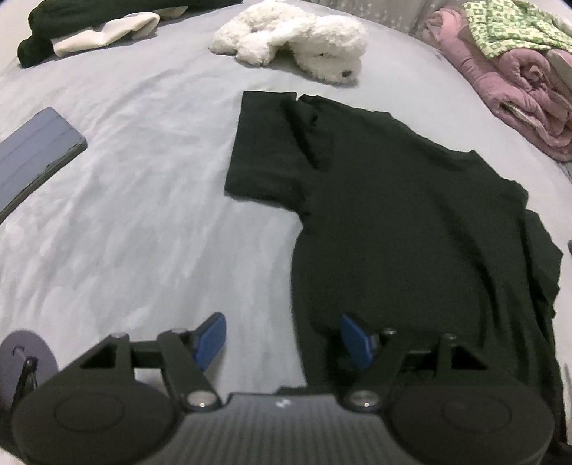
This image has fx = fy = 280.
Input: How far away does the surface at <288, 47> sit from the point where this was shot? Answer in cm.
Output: ~39.4 cm.
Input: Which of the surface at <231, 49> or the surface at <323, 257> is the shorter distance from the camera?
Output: The surface at <323, 257>.
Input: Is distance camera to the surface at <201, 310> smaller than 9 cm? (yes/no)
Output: No.
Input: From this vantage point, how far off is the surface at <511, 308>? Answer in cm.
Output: ~22.4 cm.
